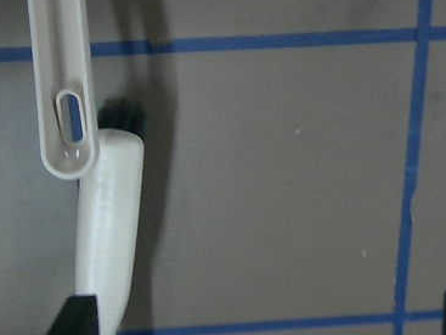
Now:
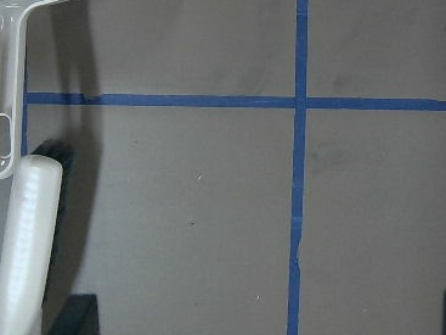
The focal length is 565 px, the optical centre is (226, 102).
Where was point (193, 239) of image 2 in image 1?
[291, 200]
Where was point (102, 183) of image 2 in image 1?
[180, 145]
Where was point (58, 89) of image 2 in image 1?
[116, 37]
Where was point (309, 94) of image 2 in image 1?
[434, 23]
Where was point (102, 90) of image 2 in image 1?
[173, 35]
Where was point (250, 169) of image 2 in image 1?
[359, 118]
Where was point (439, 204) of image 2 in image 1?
out of view
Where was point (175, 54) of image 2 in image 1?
out of view
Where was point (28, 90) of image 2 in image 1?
hidden
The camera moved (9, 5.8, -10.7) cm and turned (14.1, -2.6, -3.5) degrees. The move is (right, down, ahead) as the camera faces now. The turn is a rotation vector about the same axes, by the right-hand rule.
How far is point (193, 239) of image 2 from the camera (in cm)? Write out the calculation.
Same point in image 1: (291, 200)
Lens distortion: small
Without the rotation = (291, 200) rotated by (-14.1, 2.6, 3.5) degrees = (312, 359)
Parallax in y = 359 − 239 = 120 px
Pixels from centre = 359 − 102 = 257 px
Depth = (focal length × move down − pixels from centre × move ahead) ÷ parallax = (565 × 5.8 − 257 × (-10.7)) ÷ 120 = (3277 − (-2749.9)) ÷ 120 = 6026.9 ÷ 120 = 50.2 cm
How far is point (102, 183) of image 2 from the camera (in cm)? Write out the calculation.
Same point in image 1: (180, 145)
Lens distortion: small
Without the rotation = (180, 145) rotated by (-14.1, 2.6, 3.5) degrees = (197, 288)
Parallax in y = 288 − 183 = 105 px
Pixels from centre = 288 − 102 = 186 px
Depth = (focal length × move down − pixels from centre × move ahead) ÷ parallax = (565 × 5.8 − 186 × (-10.7)) ÷ 105 = (3277 − (-1990.2)) ÷ 105 = 5267.2 ÷ 105 = 50.2 cm
